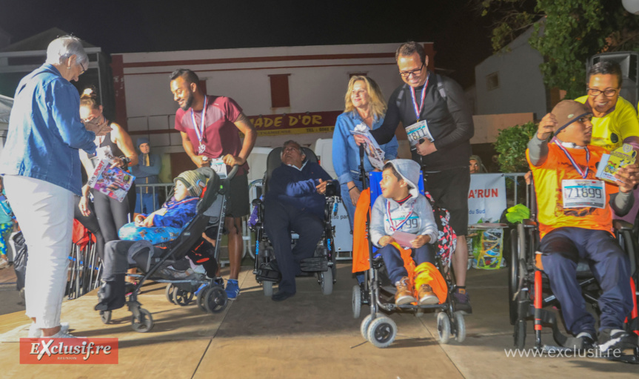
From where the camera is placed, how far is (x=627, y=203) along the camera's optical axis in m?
3.34

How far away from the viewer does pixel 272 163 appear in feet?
18.0

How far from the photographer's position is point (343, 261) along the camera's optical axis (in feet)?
23.0

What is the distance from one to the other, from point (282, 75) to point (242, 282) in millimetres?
15718

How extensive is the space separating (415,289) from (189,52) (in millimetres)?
18907

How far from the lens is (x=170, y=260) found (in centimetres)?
410

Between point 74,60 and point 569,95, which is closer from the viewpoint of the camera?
point 74,60

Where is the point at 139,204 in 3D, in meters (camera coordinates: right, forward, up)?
(-3.02, 8.59, -0.25)

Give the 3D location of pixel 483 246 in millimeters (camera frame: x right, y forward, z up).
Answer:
(1983, 6191, -691)

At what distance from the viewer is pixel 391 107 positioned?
4367mm

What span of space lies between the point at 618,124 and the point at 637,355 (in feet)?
5.82

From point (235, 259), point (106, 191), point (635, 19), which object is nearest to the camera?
point (106, 191)

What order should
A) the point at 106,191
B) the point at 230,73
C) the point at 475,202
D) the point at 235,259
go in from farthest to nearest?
the point at 230,73 > the point at 475,202 > the point at 235,259 > the point at 106,191

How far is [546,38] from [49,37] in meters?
22.5

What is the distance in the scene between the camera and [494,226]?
19.8ft

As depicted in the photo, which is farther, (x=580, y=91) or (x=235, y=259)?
(x=580, y=91)

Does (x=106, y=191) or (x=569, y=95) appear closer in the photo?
(x=106, y=191)

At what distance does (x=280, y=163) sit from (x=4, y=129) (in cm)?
443

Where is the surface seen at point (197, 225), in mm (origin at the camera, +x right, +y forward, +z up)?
(-1006, 4207, -293)

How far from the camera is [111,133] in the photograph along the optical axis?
4.70 meters

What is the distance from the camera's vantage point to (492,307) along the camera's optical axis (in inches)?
167

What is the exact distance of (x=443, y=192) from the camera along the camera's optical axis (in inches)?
166

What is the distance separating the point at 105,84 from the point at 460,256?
1965cm
